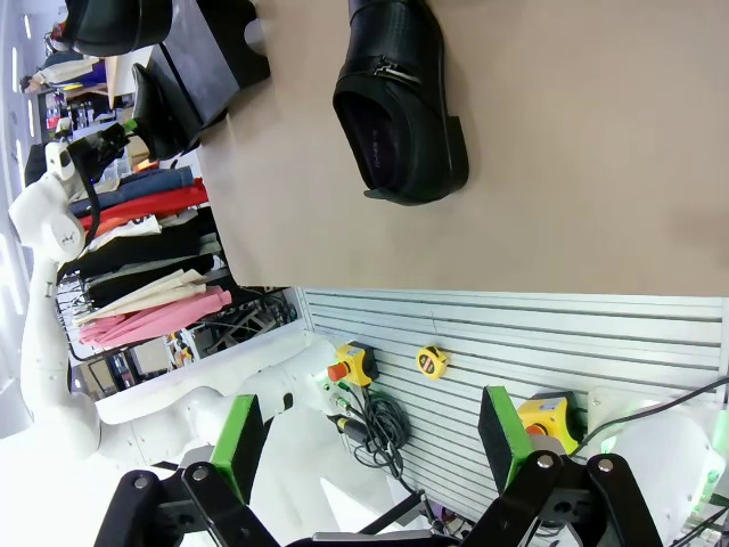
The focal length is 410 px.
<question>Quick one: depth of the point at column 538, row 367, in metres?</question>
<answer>0.565 metres.</answer>
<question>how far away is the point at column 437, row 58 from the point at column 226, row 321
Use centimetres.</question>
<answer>360.3 centimetres.</answer>
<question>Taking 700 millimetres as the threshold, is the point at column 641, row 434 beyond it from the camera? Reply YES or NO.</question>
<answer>NO.</answer>
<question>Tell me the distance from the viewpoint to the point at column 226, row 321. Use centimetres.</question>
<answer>363.5 centimetres.</answer>
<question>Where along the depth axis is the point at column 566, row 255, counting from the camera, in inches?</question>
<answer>13.2 inches.</answer>
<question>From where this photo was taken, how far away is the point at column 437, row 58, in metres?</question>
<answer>0.348 metres.</answer>
